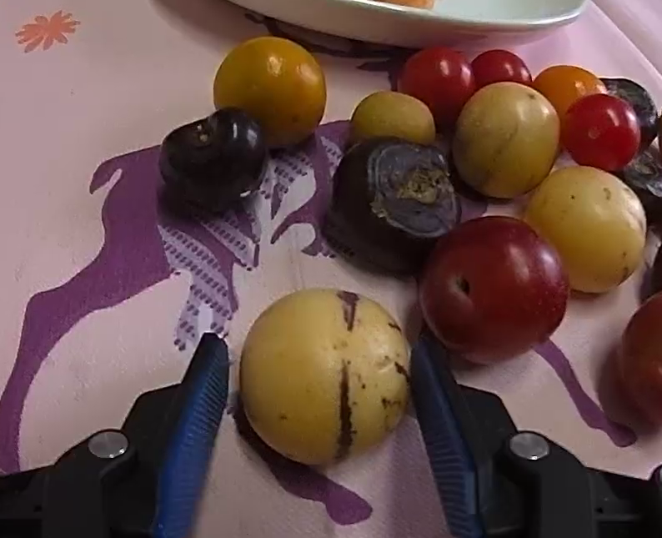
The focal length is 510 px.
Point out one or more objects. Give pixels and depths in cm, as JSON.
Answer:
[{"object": "pale yellow fruit", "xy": [325, 376], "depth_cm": 10.3}]

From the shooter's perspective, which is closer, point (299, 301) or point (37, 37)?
point (299, 301)

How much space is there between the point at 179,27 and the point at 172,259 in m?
0.13

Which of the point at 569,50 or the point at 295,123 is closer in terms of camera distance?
the point at 295,123

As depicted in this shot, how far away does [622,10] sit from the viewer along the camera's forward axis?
1.008ft

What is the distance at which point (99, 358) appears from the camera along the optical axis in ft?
0.41

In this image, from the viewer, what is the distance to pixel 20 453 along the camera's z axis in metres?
0.10

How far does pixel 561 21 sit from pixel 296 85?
0.447 feet

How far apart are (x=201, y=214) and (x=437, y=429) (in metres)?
0.10

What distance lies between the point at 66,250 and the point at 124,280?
22mm

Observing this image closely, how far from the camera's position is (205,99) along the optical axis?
0.603ft

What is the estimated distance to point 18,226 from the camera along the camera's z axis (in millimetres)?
141

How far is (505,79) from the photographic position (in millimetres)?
183

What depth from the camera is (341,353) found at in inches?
4.11

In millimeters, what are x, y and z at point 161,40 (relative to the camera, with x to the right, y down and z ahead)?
(-75, -100, 202)

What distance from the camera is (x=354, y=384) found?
104 mm

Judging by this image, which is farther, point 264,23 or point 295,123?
point 264,23

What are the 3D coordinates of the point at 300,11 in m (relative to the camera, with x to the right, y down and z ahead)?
(-0.012, -0.102, 0.185)
